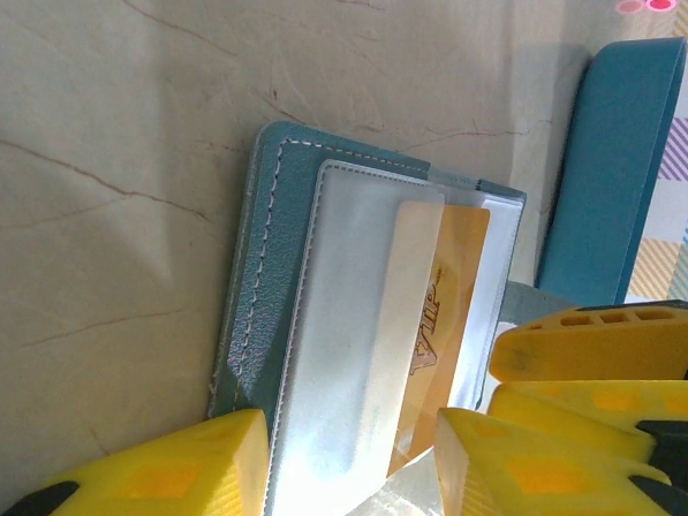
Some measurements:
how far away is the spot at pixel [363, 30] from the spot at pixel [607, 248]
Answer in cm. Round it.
21 centimeters or so.
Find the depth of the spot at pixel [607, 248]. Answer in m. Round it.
About 0.25 meters from the camera.
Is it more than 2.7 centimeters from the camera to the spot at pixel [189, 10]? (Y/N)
Y
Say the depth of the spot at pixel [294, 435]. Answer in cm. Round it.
Depth: 10 centimeters.
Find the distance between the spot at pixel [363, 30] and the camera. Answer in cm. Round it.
Its depth is about 10 centimeters.
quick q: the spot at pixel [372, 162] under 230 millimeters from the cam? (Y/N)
Y
